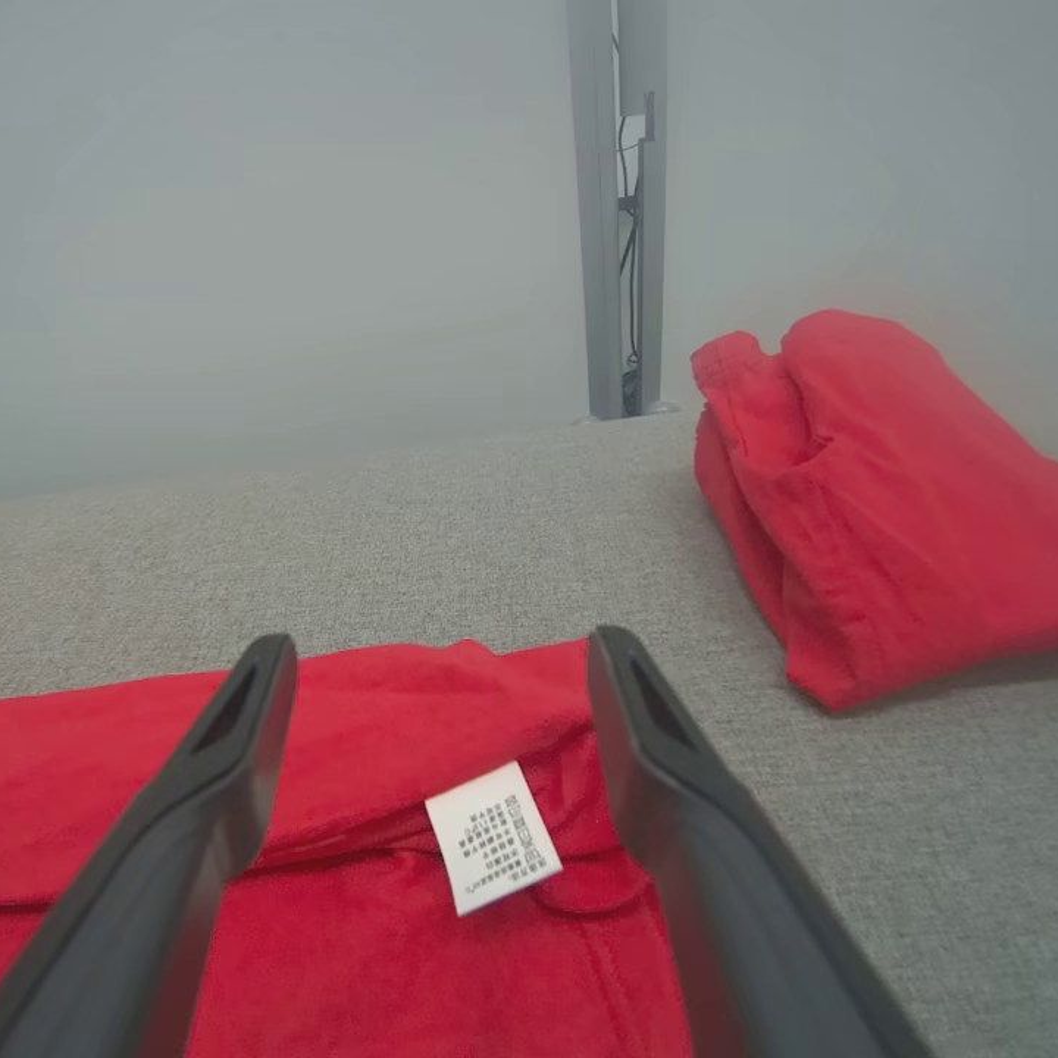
Q1. Check whether the width of the smooth white label at (487, 825) is under 5 cm. Return a boolean.
A1. True

Q2. Can you tell how far the smooth white label at (487, 825) is from the camera? No need to be exact.
A2. 17 cm

